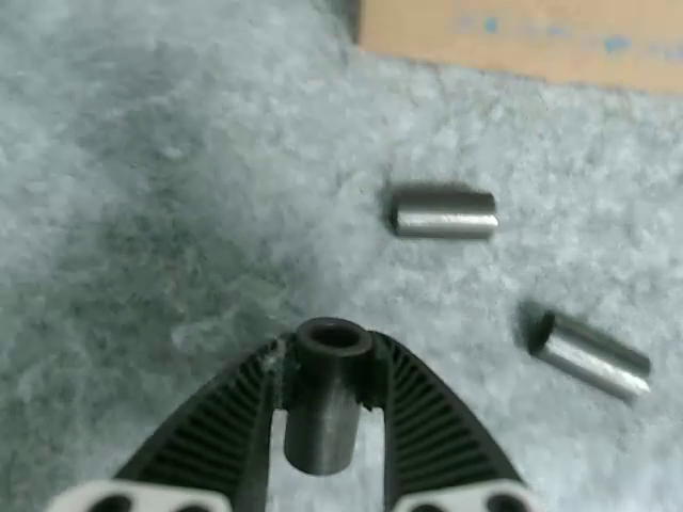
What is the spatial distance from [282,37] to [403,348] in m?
0.141

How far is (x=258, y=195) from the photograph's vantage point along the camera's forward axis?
0.179 meters

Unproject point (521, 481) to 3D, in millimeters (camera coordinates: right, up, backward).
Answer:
(27, -37, -78)

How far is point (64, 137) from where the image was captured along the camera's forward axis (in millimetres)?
179

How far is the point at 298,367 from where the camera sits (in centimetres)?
11.4

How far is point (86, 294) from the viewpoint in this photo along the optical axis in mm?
166

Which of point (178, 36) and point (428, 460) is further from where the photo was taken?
point (178, 36)

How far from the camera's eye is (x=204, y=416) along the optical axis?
91 millimetres

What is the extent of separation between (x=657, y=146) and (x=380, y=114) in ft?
0.374

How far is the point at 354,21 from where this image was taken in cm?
20.0

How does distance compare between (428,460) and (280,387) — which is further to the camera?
(280,387)

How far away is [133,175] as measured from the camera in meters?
0.178

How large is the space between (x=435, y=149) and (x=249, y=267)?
3.35 inches

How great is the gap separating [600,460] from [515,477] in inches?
4.27

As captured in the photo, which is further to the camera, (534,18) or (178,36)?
(178,36)

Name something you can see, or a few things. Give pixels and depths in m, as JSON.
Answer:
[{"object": "dark sleeve", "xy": [327, 400], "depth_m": 0.113}]

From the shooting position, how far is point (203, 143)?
0.598ft

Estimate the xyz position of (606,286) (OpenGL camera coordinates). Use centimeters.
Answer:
(9.5, -1.1, -18.1)
